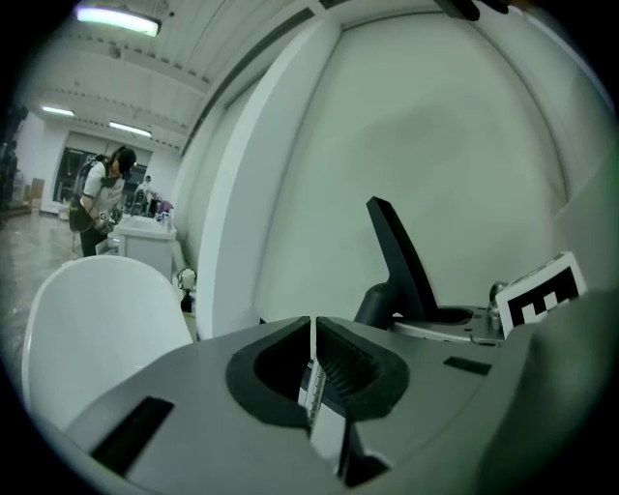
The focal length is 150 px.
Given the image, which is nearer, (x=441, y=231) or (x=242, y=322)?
(x=441, y=231)

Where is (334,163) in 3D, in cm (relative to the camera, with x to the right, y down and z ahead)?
(6.5, -22.9, 37.1)

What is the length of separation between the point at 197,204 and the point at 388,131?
174.0 cm

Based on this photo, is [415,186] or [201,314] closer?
[415,186]

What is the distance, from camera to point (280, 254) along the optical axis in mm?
454

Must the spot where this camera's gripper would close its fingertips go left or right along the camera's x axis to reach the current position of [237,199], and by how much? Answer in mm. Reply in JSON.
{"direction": "left", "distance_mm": 227}

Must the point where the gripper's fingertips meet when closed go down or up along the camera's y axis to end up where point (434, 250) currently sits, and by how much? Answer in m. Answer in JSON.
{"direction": "up", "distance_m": 0.045}

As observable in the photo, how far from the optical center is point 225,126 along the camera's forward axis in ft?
4.079

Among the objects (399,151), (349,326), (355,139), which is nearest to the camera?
(349,326)

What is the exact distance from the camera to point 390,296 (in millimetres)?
153

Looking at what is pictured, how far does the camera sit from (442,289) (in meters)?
0.204

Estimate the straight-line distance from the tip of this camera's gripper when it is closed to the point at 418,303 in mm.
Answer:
115

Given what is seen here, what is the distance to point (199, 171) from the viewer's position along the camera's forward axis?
4.969ft

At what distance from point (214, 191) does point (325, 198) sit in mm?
405

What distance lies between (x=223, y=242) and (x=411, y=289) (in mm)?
455

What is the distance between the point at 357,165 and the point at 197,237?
4.746 feet

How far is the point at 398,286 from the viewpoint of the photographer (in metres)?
0.157

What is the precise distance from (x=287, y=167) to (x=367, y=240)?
0.390m

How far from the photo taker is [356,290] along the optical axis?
30.3 cm

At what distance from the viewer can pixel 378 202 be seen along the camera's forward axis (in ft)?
0.641

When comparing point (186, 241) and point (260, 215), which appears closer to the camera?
point (260, 215)

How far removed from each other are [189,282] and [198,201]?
38.05 inches

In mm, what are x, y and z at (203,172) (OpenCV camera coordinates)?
(-1248, -862, 1376)

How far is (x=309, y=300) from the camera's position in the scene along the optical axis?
373 millimetres

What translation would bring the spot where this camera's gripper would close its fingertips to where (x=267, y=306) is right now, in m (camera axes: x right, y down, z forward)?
(-0.156, 0.156, 0.360)

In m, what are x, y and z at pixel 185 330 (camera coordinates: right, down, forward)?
(-0.518, 0.348, 0.443)

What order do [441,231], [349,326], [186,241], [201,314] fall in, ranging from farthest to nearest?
1. [186,241]
2. [201,314]
3. [441,231]
4. [349,326]
